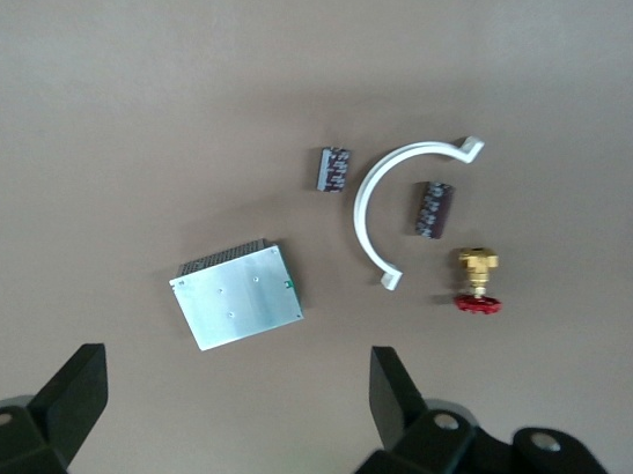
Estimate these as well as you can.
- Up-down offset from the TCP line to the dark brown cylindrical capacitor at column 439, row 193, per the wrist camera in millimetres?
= up 41
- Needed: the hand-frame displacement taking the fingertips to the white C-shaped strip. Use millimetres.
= right 228, then up 86, then forward 338
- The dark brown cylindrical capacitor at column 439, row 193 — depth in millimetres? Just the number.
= 502
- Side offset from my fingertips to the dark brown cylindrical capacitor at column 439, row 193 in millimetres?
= right 203
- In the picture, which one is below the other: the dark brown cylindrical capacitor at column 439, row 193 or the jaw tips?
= the jaw tips
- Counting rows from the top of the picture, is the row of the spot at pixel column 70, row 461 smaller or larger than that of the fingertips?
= larger
